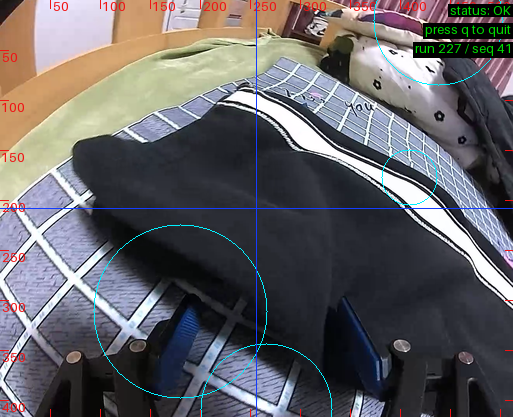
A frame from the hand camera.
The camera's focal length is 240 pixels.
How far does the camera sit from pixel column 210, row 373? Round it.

Its depth is about 9 centimeters.

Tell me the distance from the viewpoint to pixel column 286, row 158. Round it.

Roughly 16 centimeters.

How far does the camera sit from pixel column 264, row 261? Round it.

11 centimeters.

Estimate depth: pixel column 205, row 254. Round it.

It's roughly 10 centimeters from the lens.

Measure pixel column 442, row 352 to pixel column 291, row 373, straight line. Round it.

roughly 11 centimeters

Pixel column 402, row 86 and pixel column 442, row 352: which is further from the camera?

Pixel column 402, row 86 is the farther one.

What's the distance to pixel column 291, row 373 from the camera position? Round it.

10 centimeters.

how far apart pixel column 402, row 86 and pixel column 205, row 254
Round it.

Looks like 56 centimeters.

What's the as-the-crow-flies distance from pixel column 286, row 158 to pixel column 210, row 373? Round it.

About 13 centimeters.

